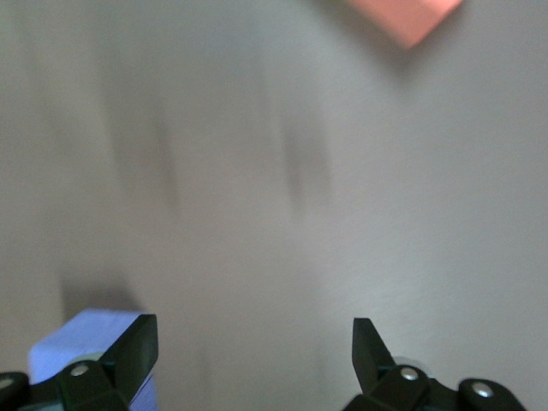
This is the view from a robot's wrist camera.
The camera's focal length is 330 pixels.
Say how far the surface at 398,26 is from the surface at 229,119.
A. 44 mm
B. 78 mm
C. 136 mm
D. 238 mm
C. 136 mm
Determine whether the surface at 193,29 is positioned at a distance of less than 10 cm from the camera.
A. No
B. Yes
A. No
